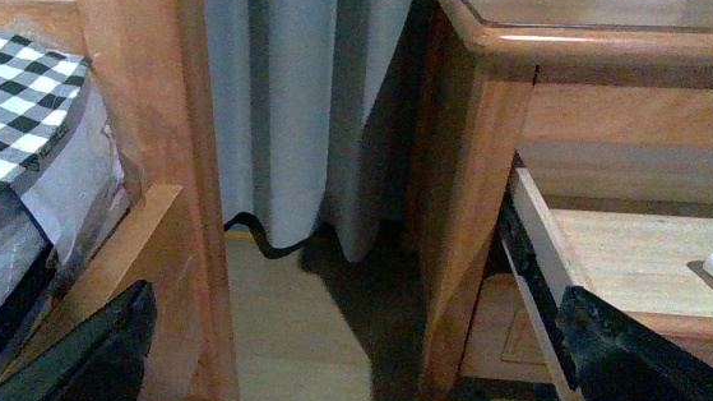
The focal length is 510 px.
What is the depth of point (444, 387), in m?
0.578
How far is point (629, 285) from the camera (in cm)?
36.1
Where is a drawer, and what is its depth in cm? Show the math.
Location: (634, 253)
Endpoints: (513, 267), (700, 267)
Span in the image = 700 - 513 = 187 px
True span ≈ 13.5 cm
Distance = focal length · true span / span in the image = 510 · 13.5 / 187 = 36.8 cm
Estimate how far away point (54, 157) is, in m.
0.246
